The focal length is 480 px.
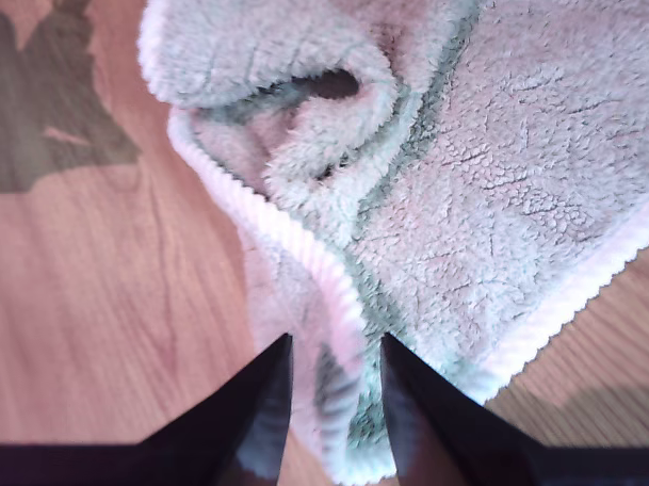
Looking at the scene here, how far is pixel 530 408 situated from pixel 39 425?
0.651 feet

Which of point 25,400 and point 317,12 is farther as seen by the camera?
point 25,400

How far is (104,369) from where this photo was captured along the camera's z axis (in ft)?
0.683

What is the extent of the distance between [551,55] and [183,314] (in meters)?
0.185

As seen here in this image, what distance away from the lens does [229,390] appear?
9.6cm

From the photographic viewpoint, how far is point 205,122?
218 mm

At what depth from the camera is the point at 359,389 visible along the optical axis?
0.146 meters

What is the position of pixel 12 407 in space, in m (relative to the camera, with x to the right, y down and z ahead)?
(-0.138, 0.073, 0.215)

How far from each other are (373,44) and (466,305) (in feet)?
0.323

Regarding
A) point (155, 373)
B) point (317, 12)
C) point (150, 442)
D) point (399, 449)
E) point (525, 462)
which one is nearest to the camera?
point (525, 462)

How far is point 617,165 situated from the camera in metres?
0.177

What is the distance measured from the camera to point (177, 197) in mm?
222

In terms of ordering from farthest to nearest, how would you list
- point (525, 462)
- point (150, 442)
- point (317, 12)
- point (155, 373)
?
point (155, 373) > point (317, 12) > point (150, 442) > point (525, 462)

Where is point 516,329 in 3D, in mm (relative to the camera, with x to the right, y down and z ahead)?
(67, 30, 167)

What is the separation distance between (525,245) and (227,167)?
0.123 metres

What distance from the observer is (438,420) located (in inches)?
3.35

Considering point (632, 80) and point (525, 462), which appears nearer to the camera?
point (525, 462)

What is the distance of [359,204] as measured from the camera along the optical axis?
191 millimetres

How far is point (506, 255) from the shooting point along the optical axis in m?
0.176

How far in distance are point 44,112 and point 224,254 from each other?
0.465 ft

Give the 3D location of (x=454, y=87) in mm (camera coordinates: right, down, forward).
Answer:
(54, -65, 202)

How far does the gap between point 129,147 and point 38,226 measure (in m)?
0.059

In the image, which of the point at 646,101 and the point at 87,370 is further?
the point at 87,370
